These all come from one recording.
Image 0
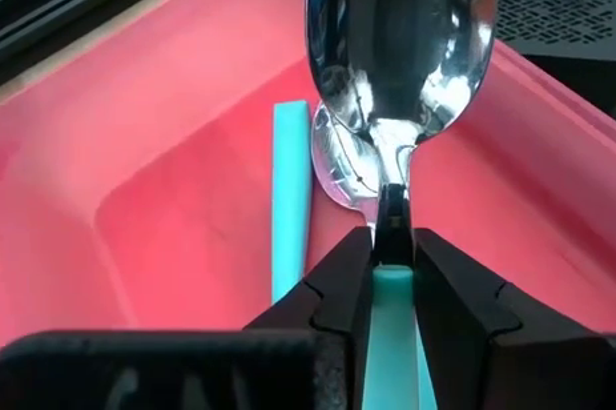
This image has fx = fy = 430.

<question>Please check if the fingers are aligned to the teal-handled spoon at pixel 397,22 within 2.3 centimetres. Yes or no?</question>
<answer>no</answer>
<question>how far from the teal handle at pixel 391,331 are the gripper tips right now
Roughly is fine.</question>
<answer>About 2 centimetres from the teal handle at pixel 391,331.</answer>
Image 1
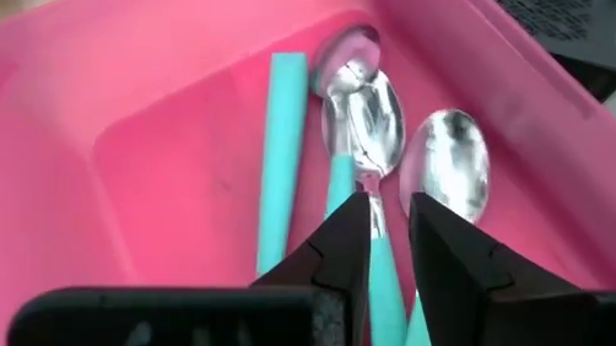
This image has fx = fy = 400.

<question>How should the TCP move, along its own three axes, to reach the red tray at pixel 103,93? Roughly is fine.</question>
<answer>You'd move 13 centimetres left, 1 centimetre up and 9 centimetres forward.</answer>
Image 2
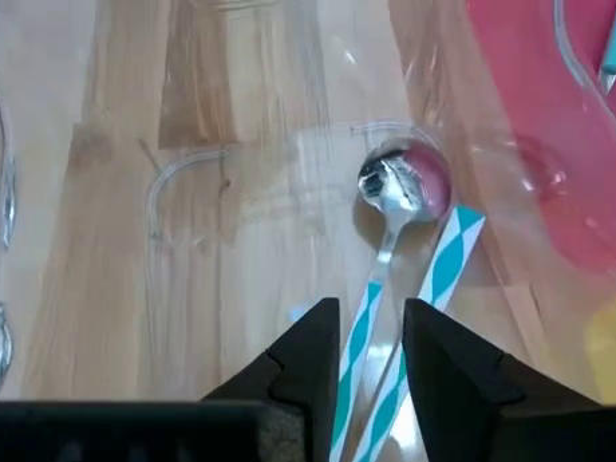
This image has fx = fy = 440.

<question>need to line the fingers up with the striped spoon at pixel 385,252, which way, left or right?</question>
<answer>Right, that's it.</answer>
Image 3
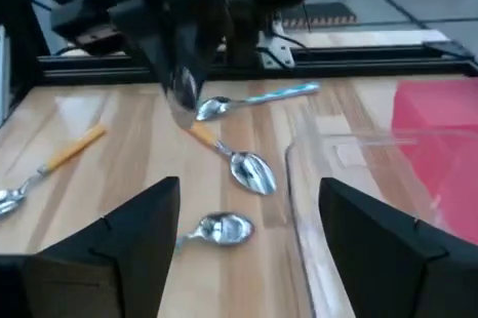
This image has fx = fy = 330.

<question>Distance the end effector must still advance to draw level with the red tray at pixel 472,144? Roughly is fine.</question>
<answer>29 centimetres more.</answer>
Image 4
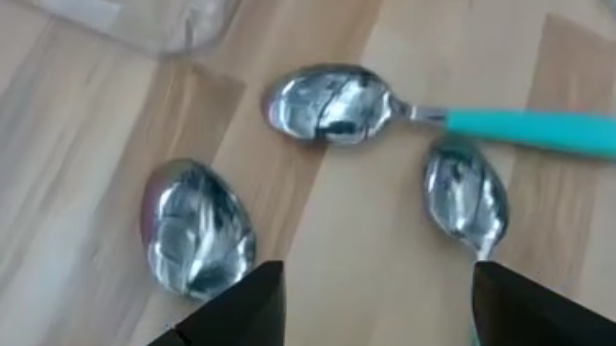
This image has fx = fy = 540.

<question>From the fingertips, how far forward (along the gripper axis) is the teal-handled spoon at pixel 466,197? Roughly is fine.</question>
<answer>About 13 centimetres.</answer>
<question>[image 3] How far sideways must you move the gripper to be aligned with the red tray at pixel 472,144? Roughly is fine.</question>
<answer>Just about 31 centimetres right.</answer>
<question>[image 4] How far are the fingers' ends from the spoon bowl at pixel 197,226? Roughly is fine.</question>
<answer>Distance is 12 centimetres.</answer>
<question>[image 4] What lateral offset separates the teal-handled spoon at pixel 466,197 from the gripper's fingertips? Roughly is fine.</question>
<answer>My estimate is 5 centimetres right.</answer>
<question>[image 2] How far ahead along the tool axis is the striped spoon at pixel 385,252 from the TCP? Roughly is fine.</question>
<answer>That'd be 9 centimetres.</answer>
